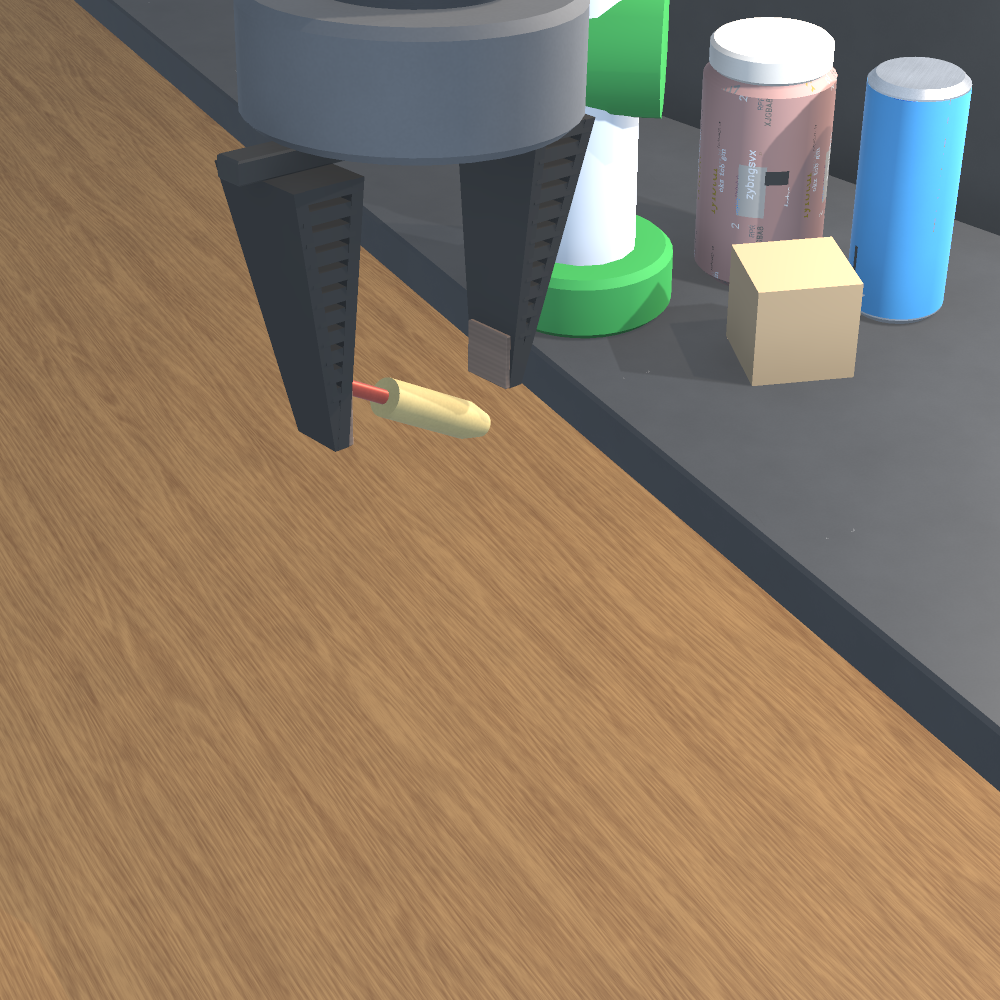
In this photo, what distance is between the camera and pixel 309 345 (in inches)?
17.79

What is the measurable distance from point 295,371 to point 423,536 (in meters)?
1.465

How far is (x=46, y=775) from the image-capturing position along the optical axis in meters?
1.637

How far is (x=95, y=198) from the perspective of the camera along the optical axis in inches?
102.80

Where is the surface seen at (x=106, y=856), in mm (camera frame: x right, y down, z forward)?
(-327, 296, 1554)

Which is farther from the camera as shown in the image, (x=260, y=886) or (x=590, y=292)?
(x=260, y=886)

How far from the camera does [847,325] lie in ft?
3.123

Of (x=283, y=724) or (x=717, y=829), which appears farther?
(x=283, y=724)

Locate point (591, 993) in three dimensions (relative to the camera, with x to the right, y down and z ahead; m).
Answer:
(0.070, 0.376, 1.427)

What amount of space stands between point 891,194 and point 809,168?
0.181 feet

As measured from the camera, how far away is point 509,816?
1.587m

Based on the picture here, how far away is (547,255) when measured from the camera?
49.0 centimetres

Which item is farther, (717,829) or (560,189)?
(717,829)

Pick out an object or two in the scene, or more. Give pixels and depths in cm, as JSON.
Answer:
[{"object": "plug", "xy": [424, 408], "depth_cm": 49.0}, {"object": "cube", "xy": [793, 310], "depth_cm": 94.2}]

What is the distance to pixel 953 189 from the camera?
38.50 inches

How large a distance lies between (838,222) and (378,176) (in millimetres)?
289

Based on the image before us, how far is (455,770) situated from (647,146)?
25.24 inches

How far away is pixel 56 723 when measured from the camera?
5.556 ft
